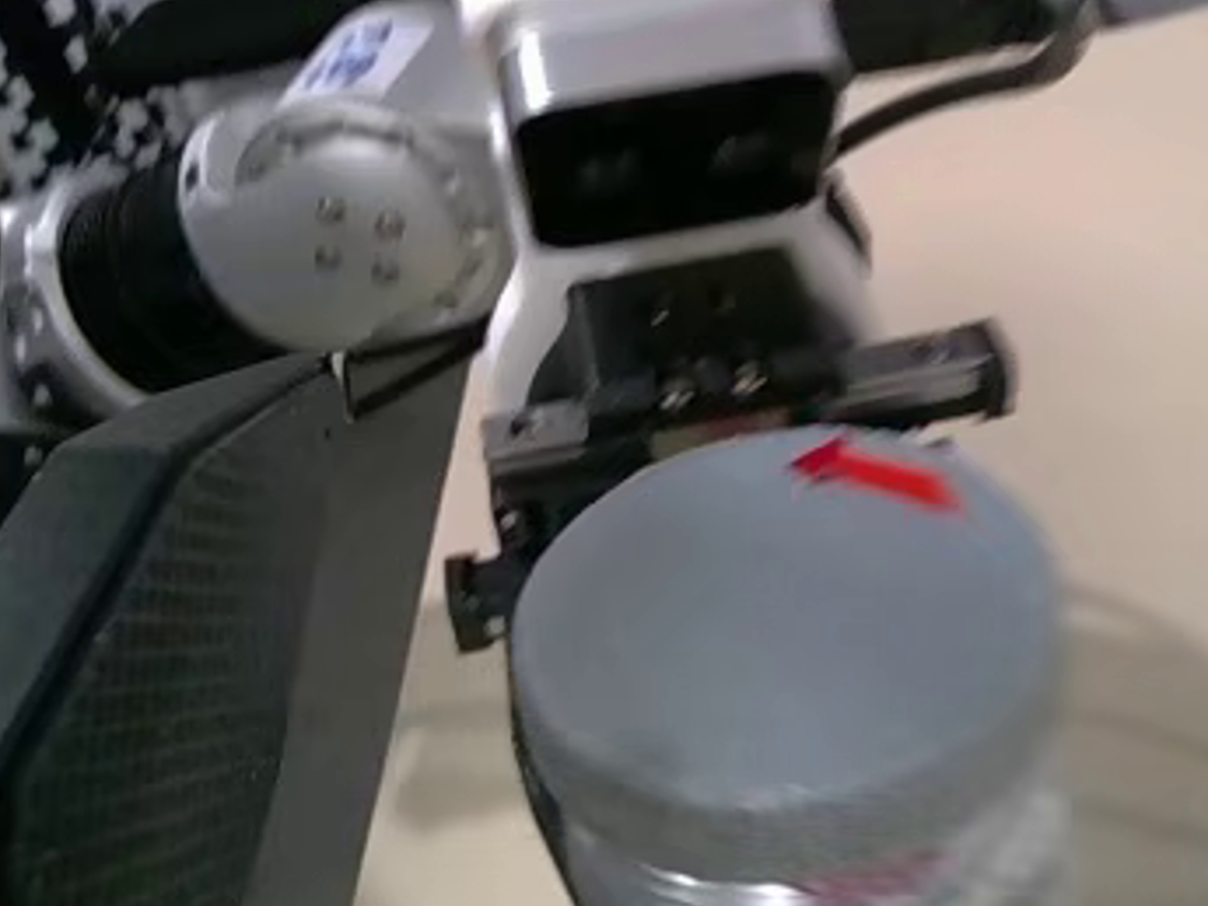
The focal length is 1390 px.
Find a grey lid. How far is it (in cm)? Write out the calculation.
Position in the image: (786, 666)
Endpoints: (521, 700), (1056, 611)
Size in the image = √((1056 - 521)² + (700 - 611)²) = 542 px
Actual size ≈ 4.6 cm
Distance = focal length × actual size / size in the image = 1390 × 4.6 / 542 = 11.8 cm
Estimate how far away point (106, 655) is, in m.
0.06
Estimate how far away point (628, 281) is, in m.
0.19
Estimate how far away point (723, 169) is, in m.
0.18
